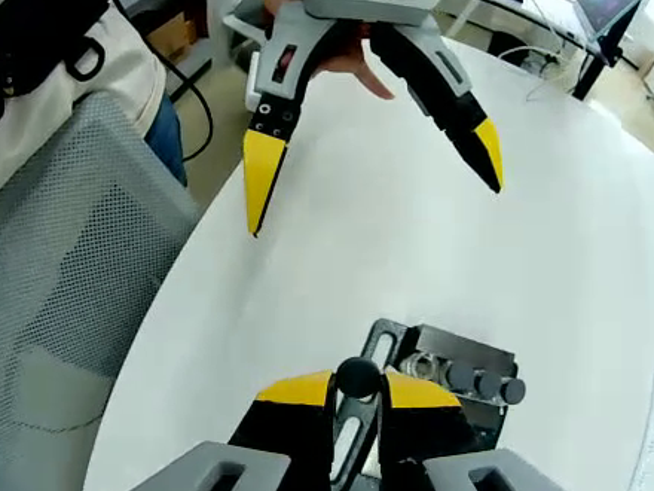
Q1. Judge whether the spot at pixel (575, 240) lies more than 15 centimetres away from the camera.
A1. Yes

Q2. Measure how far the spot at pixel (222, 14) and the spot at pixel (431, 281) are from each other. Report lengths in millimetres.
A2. It's about 1031 millimetres.

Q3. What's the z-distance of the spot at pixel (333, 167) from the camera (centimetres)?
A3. Maybe 31.4 centimetres.

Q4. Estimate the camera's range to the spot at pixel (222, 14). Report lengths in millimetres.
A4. Its depth is about 778 millimetres.

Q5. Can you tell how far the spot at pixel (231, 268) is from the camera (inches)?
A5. Around 10.5 inches.

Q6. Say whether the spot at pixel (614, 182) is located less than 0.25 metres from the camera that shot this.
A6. No

